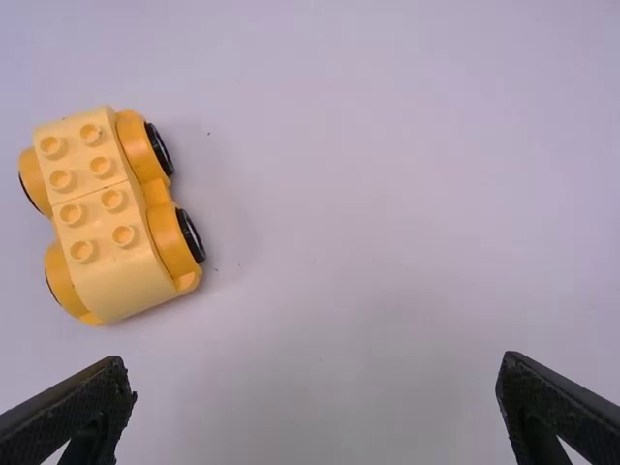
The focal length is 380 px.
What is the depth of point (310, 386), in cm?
17.2
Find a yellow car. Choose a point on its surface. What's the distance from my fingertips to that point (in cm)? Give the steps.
Where the fingertips would meet: at (313, 376), depth: about 9.5 cm
Yellow car: at (111, 219), depth: about 14.8 cm
Forward = object depth - fingertip depth = 14.8 - 9.5 = 5.3 cm
Right of the fingertips: about -7.9 cm
Down from the fingertips: about -4.2 cm
Total distance = sqrt(forward^2 + right^2 + down^2) = sqrt(5.3^2 + (-7.9)^2 + (-4.2)^2) = 10.4 cm
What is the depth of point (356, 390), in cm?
17.2
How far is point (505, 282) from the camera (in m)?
0.191
